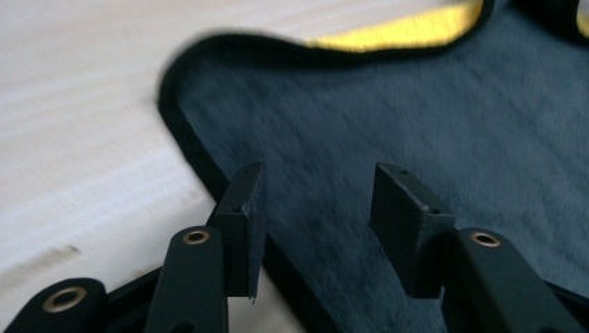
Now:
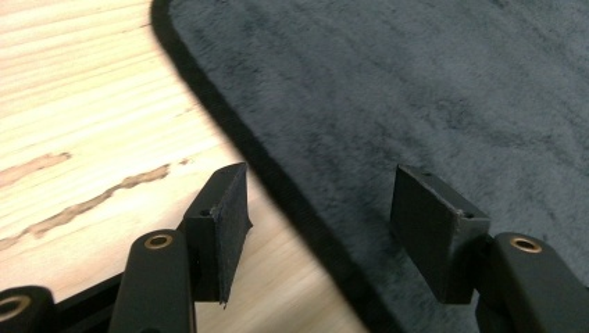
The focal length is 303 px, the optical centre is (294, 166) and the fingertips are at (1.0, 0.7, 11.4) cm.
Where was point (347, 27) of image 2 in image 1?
[344, 103]
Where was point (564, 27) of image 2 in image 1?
[535, 100]
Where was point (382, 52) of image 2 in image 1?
[376, 128]
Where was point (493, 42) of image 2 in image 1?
[474, 116]
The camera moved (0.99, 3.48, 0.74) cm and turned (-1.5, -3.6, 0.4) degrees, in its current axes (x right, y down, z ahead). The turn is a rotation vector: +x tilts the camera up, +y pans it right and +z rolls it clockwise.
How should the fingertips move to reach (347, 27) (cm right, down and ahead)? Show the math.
Same point in image 1: (344, 103)
Lens distortion: small
Without the rotation = (344, 103) rotated by (1.5, 3.6, -0.4) degrees = (364, 93)
Shift in y = 93 - 27 = 66 px
Pixels from centre = 93 - 166 = -73 px
Depth = (focal length · move down - pixels from centre · move ahead) / shift = (303 · 3.48 - (-73) · 0.74) / 66 = (1054.44 - (-54.02)) / 66 = 1108.46 / 66 = 16.8 cm
Right of the camera ≈ 3.0 cm
Down from the camera ≈ -7.8 cm
Offset = (right, down, depth) - fingertips = (3.0, -7.8, 16.8) - (1.0, 0.7, 11.4) = (2.0, -8.5, 5.4) cm
Is that point where the fingertips would close? no
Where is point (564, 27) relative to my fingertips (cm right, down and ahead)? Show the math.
Same point in image 1: (535, 100)
Lens distortion: small
Without the rotation = (535, 100) rotated by (1.5, 3.6, -0.4) degrees = (569, 86)
Shift in y = 86 - 27 = 59 px
Pixels from centre = 86 - 166 = -80 px
Depth = (focal length · move down - pixels from centre · move ahead) / shift = (303 · 3.48 - (-80) · 0.74) / 59 = (1054.44 - (-59.2)) / 59 = 1113.64 / 59 = 18.9 cm
Right of the camera ≈ 17.0 cm
Down from the camera ≈ -8.8 cm
Offset = (right, down, depth) - fingertips = (17.0, -8.8, 18.9) - (1.0, 0.7, 11.4) = (16.0, -9.5, 7.5) cm
Is that point where the fingertips would close? no
